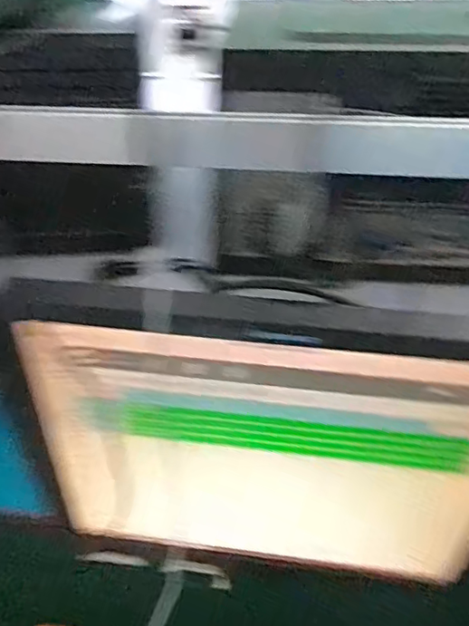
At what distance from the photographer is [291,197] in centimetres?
43.0

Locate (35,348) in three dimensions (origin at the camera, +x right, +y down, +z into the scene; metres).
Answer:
(-0.133, 0.023, 0.352)

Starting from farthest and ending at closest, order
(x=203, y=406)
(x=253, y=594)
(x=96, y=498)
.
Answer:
(x=253, y=594)
(x=96, y=498)
(x=203, y=406)

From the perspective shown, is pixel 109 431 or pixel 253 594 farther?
pixel 253 594

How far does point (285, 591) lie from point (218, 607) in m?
0.108

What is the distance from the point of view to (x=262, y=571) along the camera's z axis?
0.833 m

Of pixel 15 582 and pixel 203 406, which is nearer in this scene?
pixel 203 406

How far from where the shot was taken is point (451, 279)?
46.2cm

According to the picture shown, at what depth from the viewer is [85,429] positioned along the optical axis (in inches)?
15.58

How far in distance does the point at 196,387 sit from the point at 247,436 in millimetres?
63

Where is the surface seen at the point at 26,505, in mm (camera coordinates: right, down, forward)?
(-344, 317, 868)

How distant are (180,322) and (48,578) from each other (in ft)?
2.561

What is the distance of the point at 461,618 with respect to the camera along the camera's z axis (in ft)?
2.207

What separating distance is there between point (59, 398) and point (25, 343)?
5.1cm

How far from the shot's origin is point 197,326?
0.319 metres

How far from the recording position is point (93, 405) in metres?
0.379

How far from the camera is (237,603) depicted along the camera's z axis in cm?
82.4

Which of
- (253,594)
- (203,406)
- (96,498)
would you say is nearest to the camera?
(203,406)

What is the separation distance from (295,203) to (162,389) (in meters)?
0.181

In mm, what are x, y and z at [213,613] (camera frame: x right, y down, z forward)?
(-34, 462, 821)

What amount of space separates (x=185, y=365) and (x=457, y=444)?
0.194m

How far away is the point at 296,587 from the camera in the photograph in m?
0.815
